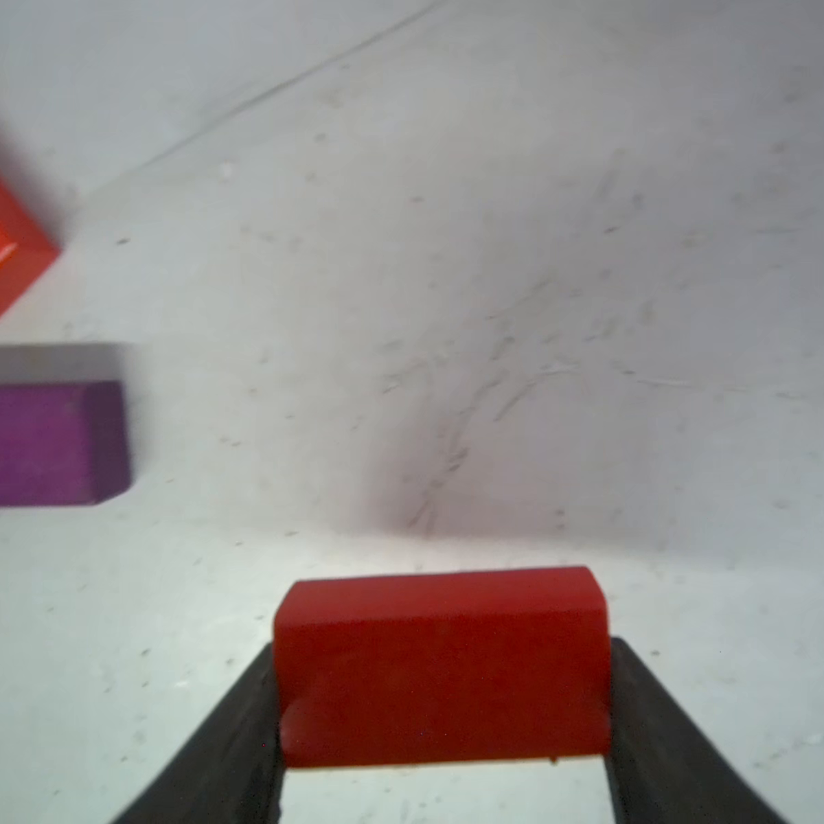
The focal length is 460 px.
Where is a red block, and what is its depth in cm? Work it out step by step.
Pixel: (424, 667)
Endpoints: (277, 675), (610, 660)
Span in pixels = sqrt((610 - 277)**2 + (675 - 660)**2) = 333 px
Physical span ~ 6.1 cm
Depth = focal length * physical span / span in pixels = 460 * 6.1 / 333 = 8.4 cm
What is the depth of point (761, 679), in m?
0.13
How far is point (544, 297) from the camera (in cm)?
12.4
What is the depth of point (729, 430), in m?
0.13
